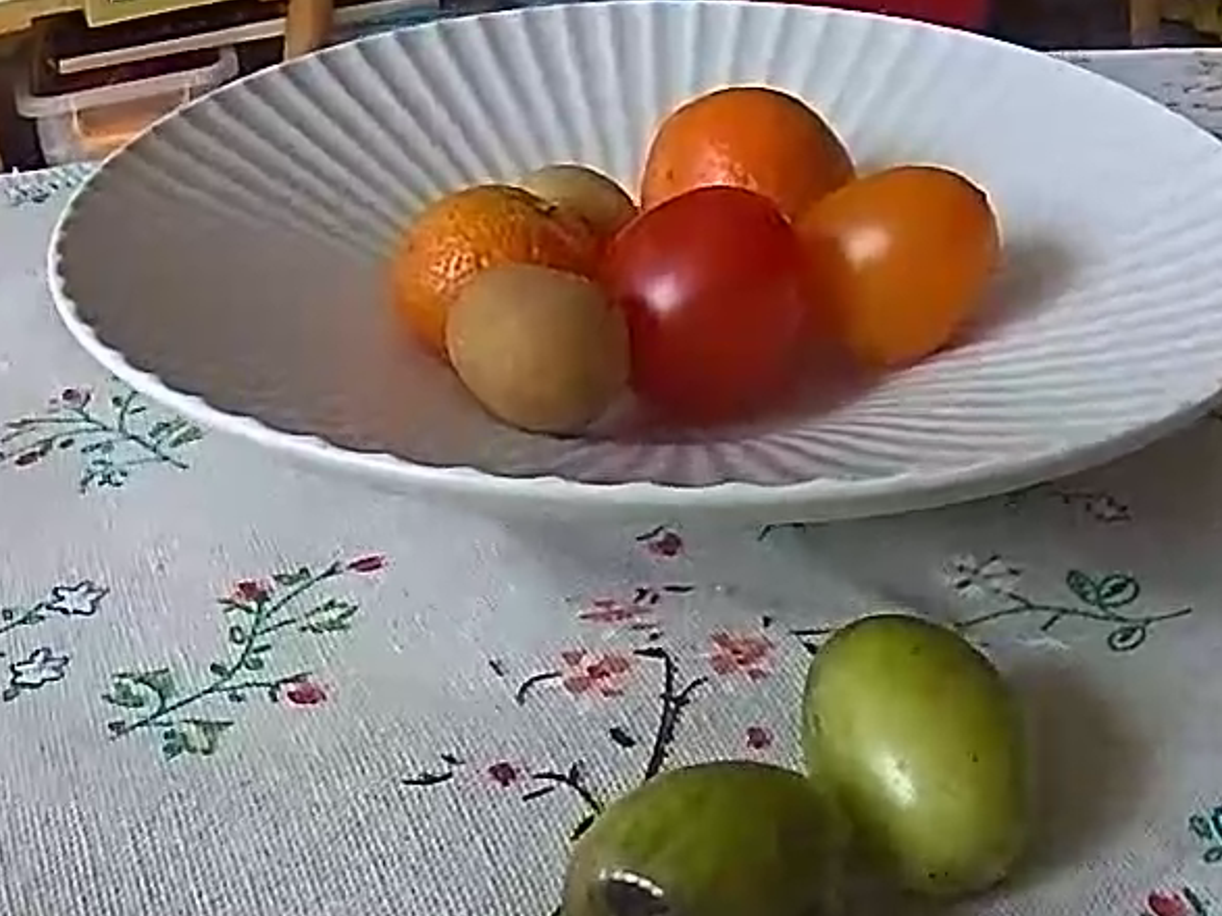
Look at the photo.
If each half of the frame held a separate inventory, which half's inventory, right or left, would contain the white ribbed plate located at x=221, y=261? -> left
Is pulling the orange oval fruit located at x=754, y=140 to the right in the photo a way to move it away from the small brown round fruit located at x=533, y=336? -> yes
